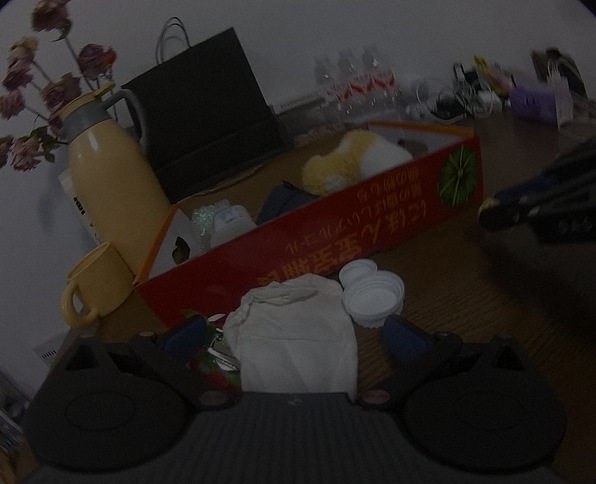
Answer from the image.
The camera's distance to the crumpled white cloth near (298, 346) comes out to 14.6 centimeters.
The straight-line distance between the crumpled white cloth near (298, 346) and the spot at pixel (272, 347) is 1.5 centimeters.
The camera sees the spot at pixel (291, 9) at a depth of 47.3 centimeters.
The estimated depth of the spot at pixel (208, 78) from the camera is 43.4 centimeters.
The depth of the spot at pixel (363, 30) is 52.1 centimeters.
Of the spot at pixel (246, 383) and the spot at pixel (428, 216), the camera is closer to the spot at pixel (246, 383).
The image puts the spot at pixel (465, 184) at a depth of 22.3 centimeters.
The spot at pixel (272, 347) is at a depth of 14.0 centimeters.
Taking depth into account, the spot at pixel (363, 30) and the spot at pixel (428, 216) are 59.4 centimeters apart.
